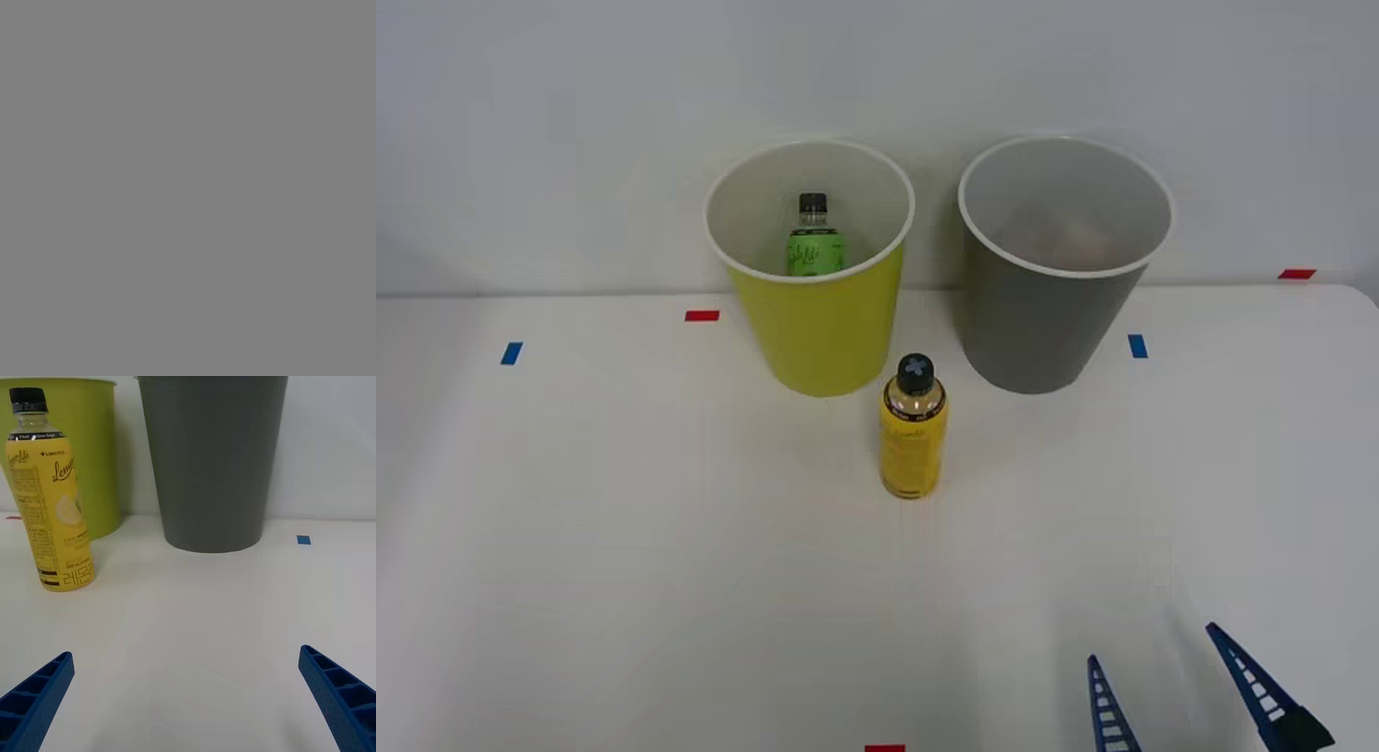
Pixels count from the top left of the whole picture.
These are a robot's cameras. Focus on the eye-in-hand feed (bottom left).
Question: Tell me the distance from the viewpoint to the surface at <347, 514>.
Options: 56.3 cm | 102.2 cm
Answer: 56.3 cm

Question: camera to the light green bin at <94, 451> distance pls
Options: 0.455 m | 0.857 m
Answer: 0.455 m

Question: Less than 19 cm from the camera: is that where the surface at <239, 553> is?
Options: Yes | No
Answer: No

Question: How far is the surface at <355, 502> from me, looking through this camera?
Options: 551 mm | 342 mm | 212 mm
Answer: 551 mm

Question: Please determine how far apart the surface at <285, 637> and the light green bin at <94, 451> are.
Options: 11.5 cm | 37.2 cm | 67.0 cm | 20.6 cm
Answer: 37.2 cm

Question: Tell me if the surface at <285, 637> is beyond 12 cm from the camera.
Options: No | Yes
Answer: Yes

